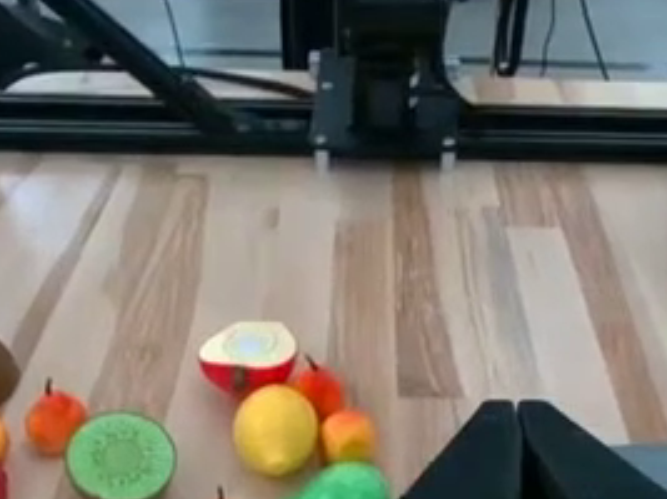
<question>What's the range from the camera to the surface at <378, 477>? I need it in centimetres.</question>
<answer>40.3 centimeters</answer>
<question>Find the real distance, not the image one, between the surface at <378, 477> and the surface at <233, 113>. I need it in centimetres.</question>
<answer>40.5 centimeters</answer>
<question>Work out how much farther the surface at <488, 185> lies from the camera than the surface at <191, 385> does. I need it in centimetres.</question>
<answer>18.8 centimeters</answer>
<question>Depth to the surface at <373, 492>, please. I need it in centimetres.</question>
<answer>39.4 centimeters</answer>
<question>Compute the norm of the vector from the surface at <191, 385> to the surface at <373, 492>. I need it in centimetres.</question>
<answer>14.5 centimeters</answer>
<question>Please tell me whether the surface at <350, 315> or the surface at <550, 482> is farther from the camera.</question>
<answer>The surface at <350, 315></answer>
